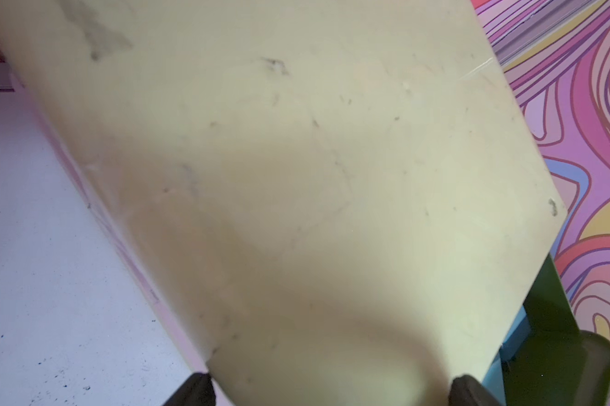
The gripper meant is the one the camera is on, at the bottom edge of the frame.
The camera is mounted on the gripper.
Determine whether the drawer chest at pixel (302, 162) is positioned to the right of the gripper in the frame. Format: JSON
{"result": false}
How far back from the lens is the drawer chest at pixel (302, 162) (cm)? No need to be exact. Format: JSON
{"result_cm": 9}
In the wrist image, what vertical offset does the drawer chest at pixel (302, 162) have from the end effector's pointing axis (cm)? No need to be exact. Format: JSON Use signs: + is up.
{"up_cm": 6}
